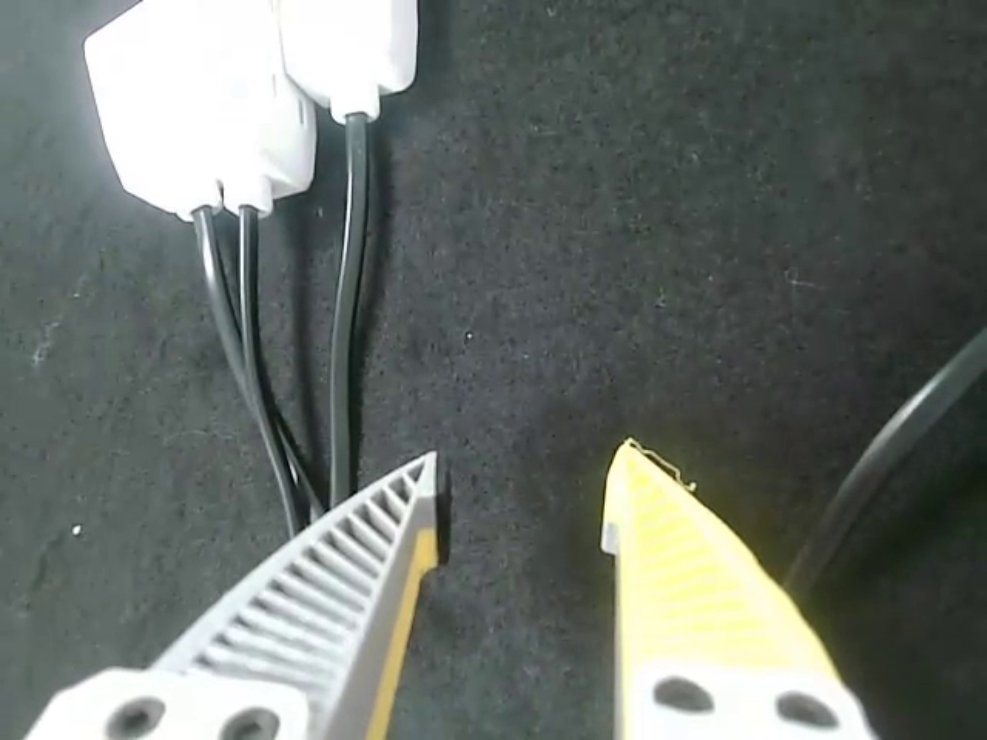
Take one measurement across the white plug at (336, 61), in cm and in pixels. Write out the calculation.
Real size ≈ 3.0 cm
Opposite edges: (286, 61), (415, 61)
Size in pixels = 415 - 286 = 129 px
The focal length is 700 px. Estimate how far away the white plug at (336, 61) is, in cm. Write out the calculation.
Depth = focal length × real size / size in pixels = 700 × 3.0 / 129 = 16.3 cm
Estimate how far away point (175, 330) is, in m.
0.19
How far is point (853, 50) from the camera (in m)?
0.14
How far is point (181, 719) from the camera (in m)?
0.07
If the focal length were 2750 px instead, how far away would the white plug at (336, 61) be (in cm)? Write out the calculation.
Depth = focal length × real size / size in pixels = 2750 × 3.0 / 129 = 64.0 cm
